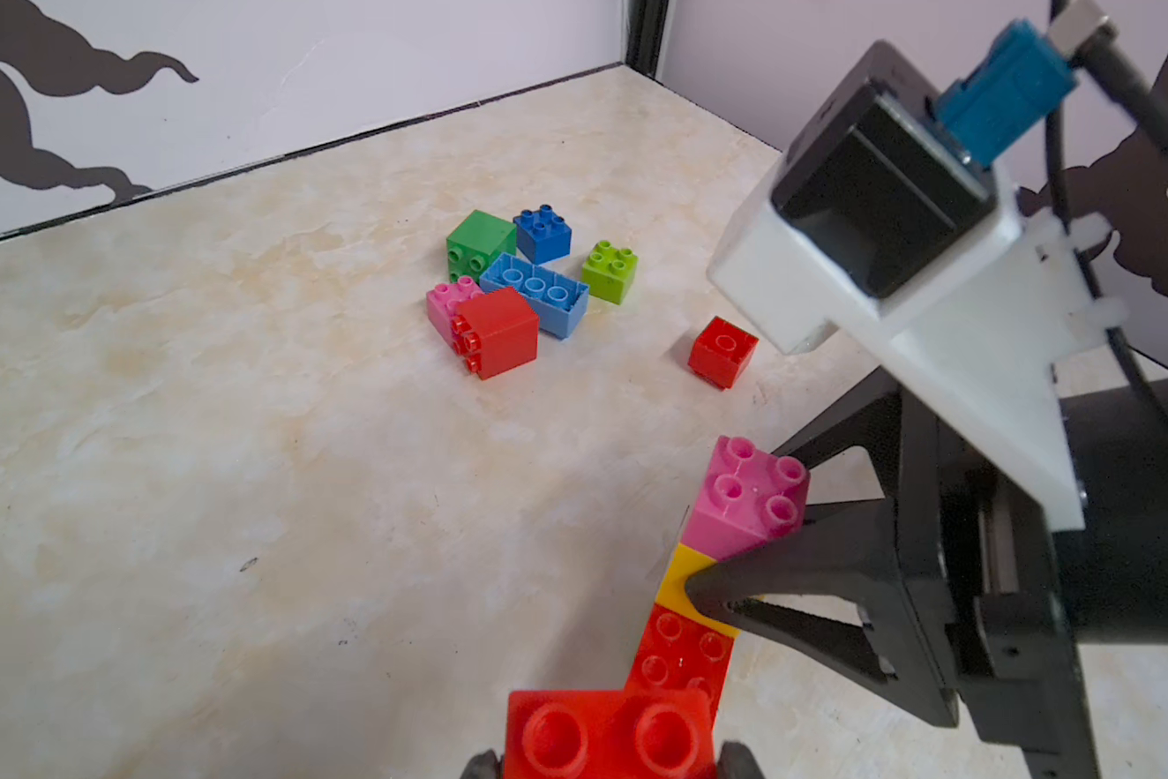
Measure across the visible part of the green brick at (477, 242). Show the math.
Real size ≈ 4.9 cm
Opposite edges: (448, 263), (509, 221)
Size in pixels = √((509 - 448)² + (263 - 221)²) = 74 px
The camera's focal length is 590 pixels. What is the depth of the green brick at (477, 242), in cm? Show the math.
Distance from the camera = focal length · real size / size in pixels = 590 · 4.9 / 74 = 39.1 cm
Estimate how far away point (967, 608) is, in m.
0.138
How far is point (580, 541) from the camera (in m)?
0.299
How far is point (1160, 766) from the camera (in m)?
0.271
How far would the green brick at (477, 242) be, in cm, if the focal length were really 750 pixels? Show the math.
Distance from the camera = focal length · real size / size in pixels = 750 · 4.9 / 74 = 49.7 cm
